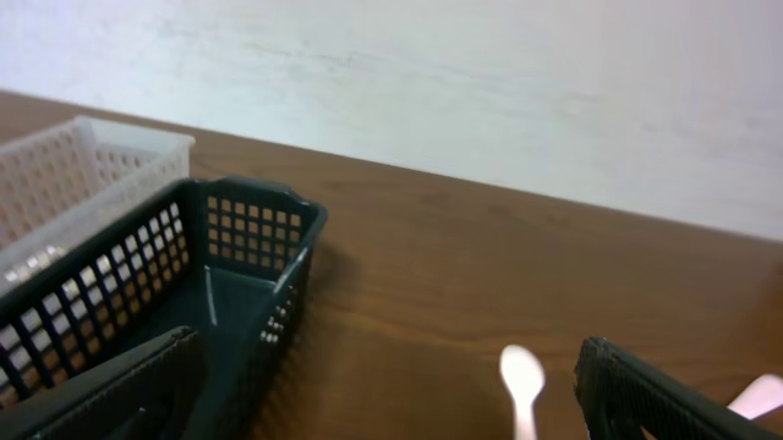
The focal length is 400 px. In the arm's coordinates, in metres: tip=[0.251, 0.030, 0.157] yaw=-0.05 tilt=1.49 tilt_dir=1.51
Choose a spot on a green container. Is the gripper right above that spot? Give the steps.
Green container: at (197, 264)
Spot straight below the gripper: below the image
Offset right in the image ≈ -0.157 m
Offset up in the image ≈ 0.222 m
Image right, in the arm's axes = (cos(yaw), sin(yaw)) = (cos(-0.05), sin(-0.05)) = (0.999, -0.050)
Image up, in the arm's axes = (-sin(yaw), cos(yaw)) = (0.050, 0.999)
Move = offset right × image right + offset up × image up = -0.157 × (0.999, -0.050) + 0.222 × (0.050, 0.999) = (-0.146, 0.230) m
New position = tip + move = (0.251, 0.030) + (-0.146, 0.230) = (0.105, 0.260) m
Distance to move = √((-0.146)² + 0.230²) = 0.272 m
Lined up (within 0.02 m)? 0.272 ≥ 0.02, so no
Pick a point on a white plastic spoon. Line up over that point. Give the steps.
White plastic spoon: at (520, 366)
Spot straight below the gripper: below the image
Offset right in the image ≈ 0.125 m
Offset up in the image ≈ 0.159 m
Image right, in the arm's axes = (cos(yaw), sin(yaw)) = (cos(-0.05), sin(-0.05)) = (0.999, -0.050)
Image up, in the arm's axes = (-sin(yaw), cos(yaw)) = (0.050, 0.999)
Move = offset right × image right + offset up × image up = 0.125 × (0.999, -0.050) + 0.159 × (0.050, 0.999) = (0.133, 0.153) m
New position = tip + move = (0.251, 0.030) + (0.133, 0.153) = (0.384, 0.183) m
Distance to move = √(0.133² + 0.153²) = 0.203 m
Lined up to begin with (within 0.02 m)? 0.203 ≥ 0.02, so no
